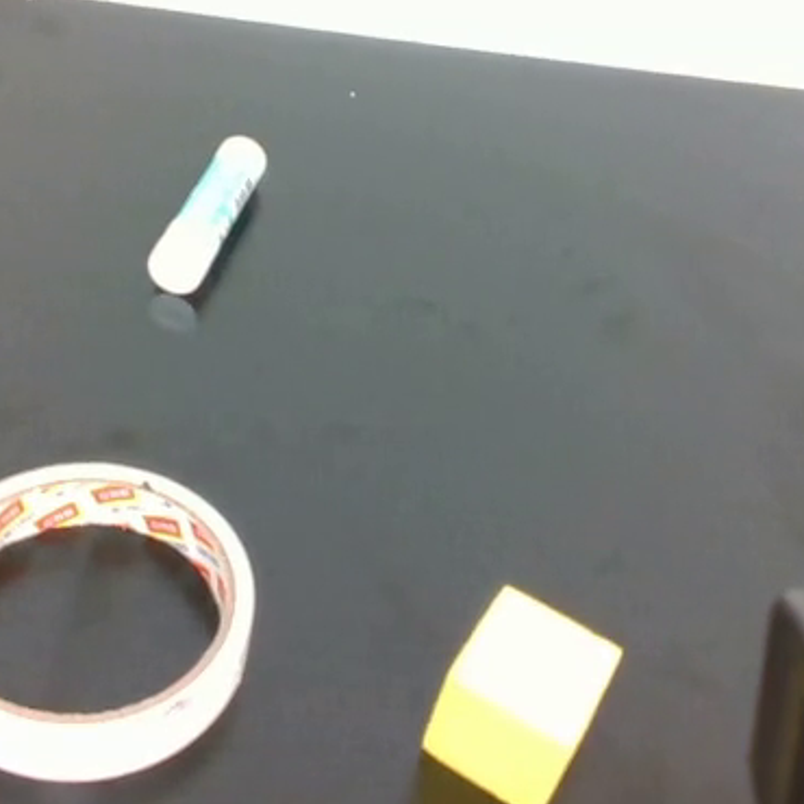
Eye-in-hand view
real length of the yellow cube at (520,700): 0.051 meters.
